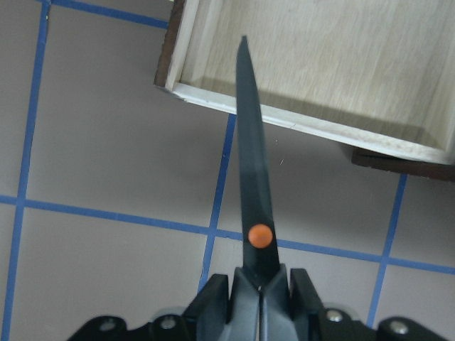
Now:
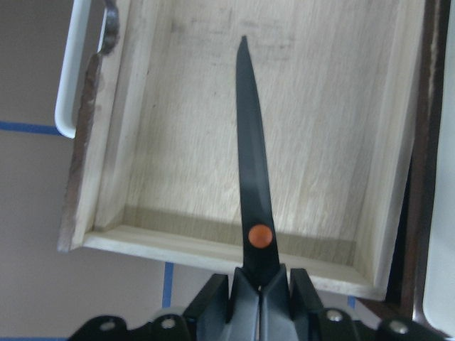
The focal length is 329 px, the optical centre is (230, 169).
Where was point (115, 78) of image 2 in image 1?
out of view
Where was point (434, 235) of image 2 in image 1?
out of view
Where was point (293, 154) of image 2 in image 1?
[373, 37]
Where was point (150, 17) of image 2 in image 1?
out of view
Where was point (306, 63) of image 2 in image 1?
out of view
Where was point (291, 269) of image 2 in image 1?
on the gripper
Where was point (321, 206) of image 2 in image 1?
[393, 90]
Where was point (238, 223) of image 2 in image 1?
[309, 100]
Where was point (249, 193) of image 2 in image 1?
moved
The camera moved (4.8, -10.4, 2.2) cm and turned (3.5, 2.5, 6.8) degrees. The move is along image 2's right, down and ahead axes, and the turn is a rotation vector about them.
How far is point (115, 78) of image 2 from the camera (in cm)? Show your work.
Same point in image 1: out of view, so can't triangulate
Depth by eye ≈ 27.0 cm
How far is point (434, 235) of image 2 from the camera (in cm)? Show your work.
Same point in image 1: out of view, so can't triangulate
Depth by eye ≈ 20.5 cm
